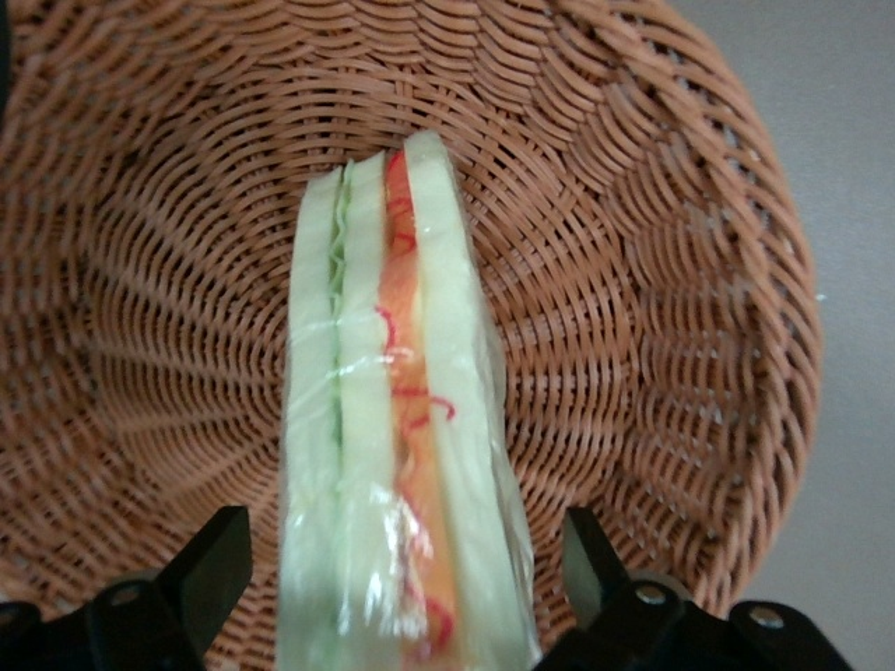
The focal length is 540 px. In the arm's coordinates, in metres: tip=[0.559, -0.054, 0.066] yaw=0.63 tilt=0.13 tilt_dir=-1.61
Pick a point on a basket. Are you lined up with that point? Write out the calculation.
Basket: at (169, 126)
Where the gripper would land: (432, 434)
Error right in the image ≈ -0.090 m
Error up in the image ≈ 0.118 m
Image right, in the arm's axes = (cos(yaw), sin(yaw)) = (cos(0.63), sin(0.63)) = (0.808, 0.589)
Image up, in the arm's axes = (-sin(yaw), cos(yaw)) = (-0.589, 0.808)
Move = error right * image right + error up * image up = -0.090 * (0.808, 0.589) + 0.118 * (-0.589, 0.808) = (-0.142, 0.042) m
Goal = tip + move = (0.559, -0.054) + (-0.142, 0.042) = (0.417, -0.012) m
Length of the move = sqrt((-0.142)^2 + 0.042^2) = 0.148 m
Lined up (within 0.02 m)? 0.148 >= 0.02, so no
